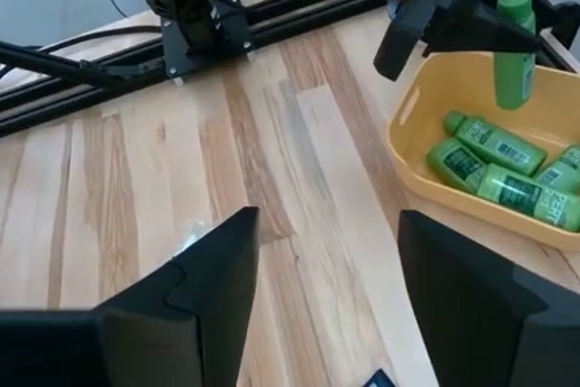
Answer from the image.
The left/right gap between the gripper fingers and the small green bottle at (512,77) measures 0.171m right.
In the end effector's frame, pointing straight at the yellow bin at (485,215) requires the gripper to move down.
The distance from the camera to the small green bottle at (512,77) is 0.345m.
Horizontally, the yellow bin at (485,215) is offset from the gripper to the right.
